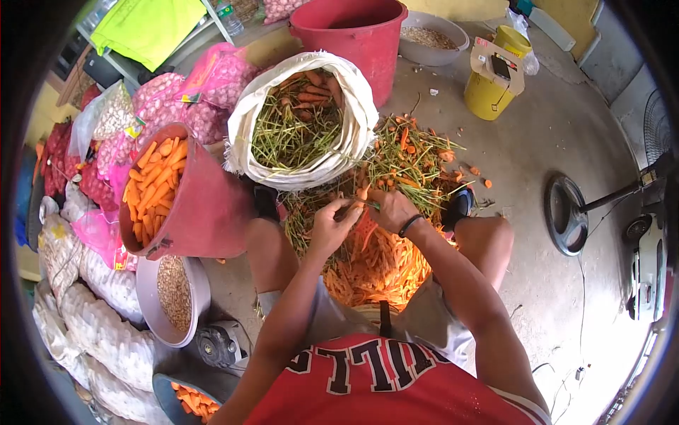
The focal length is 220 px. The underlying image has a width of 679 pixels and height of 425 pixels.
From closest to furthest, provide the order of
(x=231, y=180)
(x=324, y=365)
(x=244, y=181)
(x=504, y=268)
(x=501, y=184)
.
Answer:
(x=324, y=365)
(x=504, y=268)
(x=231, y=180)
(x=244, y=181)
(x=501, y=184)

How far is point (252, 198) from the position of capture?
914 millimetres

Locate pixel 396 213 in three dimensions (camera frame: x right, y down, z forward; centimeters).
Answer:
(9.3, -1.0, 41.6)

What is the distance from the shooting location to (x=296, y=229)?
92.6 centimetres

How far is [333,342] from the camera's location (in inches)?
14.57

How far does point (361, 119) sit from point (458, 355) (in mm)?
632

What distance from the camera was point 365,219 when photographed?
506mm

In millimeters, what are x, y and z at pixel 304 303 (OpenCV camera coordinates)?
(-86, 165, 397)

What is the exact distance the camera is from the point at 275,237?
1.574ft

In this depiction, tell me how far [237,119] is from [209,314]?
91.6cm

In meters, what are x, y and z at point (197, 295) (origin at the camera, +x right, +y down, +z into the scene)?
(-0.668, 0.340, 0.756)

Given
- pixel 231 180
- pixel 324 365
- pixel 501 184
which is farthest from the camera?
pixel 501 184

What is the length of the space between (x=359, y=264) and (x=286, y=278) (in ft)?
0.74

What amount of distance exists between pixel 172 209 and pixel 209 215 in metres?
0.18

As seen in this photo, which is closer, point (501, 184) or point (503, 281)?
point (503, 281)

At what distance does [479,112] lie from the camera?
36.12 inches

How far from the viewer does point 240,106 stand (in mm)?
564

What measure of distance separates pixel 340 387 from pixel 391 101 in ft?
4.07

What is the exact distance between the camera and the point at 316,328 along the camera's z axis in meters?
0.41

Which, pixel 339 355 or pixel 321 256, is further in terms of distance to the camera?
pixel 321 256

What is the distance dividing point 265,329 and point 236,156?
2.022 ft

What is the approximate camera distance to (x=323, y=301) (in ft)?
1.56

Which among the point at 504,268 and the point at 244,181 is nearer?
the point at 504,268
